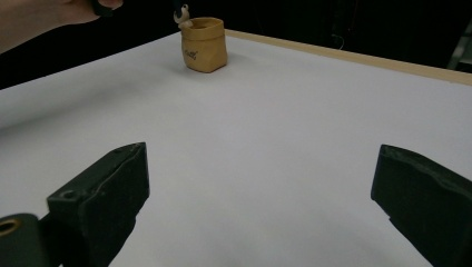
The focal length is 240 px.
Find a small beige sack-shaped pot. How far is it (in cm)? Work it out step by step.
Position in the image: (204, 41)
Edge pixels: (182, 45), (225, 45)
Apparent size = 225 - 182 = 43 px
True size ≈ 7.7 cm
Distance from the camera = focal length · true size / apparent size = 240 · 7.7 / 43 = 43.0 cm
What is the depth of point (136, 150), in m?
0.080
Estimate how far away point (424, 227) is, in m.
0.070
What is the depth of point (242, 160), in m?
0.250
